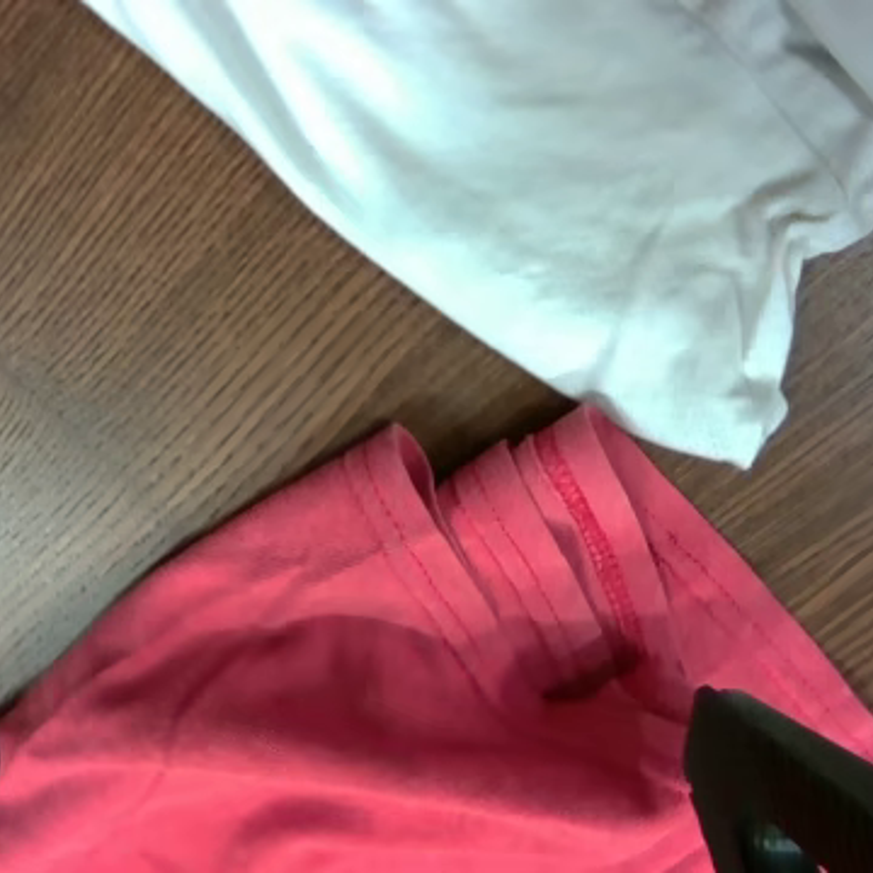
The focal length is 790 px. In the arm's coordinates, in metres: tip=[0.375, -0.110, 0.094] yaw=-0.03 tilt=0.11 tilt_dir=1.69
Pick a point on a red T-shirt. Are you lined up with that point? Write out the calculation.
Red T-shirt: at (377, 692)
Going straight down, the gripper lands at: (364, 446)
Gap right in the picture ≈ 0.004 m
Gap up in the picture ≈ -0.066 m
Picture right, in the arm's axes = (cos(yaw), sin(yaw)) = (cos(-0.03), sin(-0.03)) = (1.000, -0.030)
Picture up, in the arm's axes = (-sin(yaw), cos(yaw)) = (0.030, 1.000)
Move = gap right × picture right + gap up × picture up = 0.004 × (1.000, -0.030) + (-0.066) × (0.030, 1.000) = (0.002, -0.066) m
New position = tip + move = (0.375, -0.110) + (0.002, -0.066) = (0.377, -0.176) m
Length of the move = √(0.002² + (-0.066)²) = 0.066 m
Lined up (within 0.02 m)? 0.066 ≥ 0.02, so no
